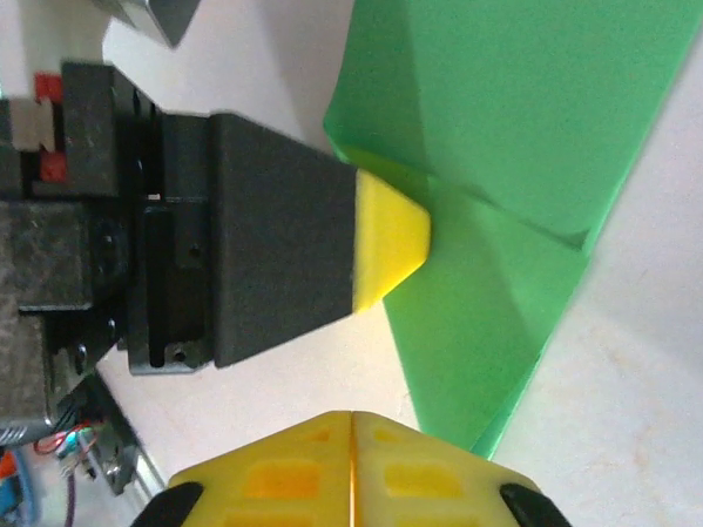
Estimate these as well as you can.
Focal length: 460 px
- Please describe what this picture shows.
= A black robotic gripper with a yellow tip is positioned against a folded green sheet on a pale surface, with another pair of yellow fingers visible at the bottom edge.
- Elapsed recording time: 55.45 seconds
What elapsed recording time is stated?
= 55.45 seconds
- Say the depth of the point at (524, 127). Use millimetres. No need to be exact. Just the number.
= 121
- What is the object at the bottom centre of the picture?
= A pair of yellow gripper fingers
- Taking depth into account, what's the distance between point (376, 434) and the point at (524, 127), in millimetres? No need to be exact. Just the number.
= 87
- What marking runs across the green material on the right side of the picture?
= A fold line
